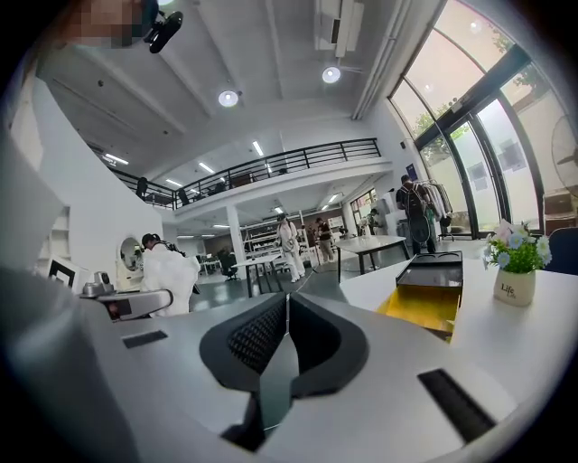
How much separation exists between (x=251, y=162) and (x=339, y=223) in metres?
4.845

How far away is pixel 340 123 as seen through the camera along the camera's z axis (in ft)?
13.432

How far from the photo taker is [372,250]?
1.220 metres

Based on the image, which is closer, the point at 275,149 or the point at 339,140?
the point at 339,140

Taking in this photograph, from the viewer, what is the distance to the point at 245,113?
4.109m

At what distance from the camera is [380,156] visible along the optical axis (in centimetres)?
382.1

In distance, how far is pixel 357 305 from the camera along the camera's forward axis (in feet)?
1.277

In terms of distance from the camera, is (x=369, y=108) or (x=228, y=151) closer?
(x=369, y=108)

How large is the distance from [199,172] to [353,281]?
842.0cm

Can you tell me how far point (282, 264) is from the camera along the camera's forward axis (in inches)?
172.43

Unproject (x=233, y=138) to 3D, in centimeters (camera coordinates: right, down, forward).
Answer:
(-207.5, -328.2, 438.4)

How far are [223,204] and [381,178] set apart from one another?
539.2 centimetres

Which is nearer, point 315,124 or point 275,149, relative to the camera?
point 315,124

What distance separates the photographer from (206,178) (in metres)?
4.197

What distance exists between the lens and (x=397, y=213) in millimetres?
3422

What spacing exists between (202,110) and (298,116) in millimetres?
3578

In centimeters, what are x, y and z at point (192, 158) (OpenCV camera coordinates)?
(-387.3, -274.3, 450.4)
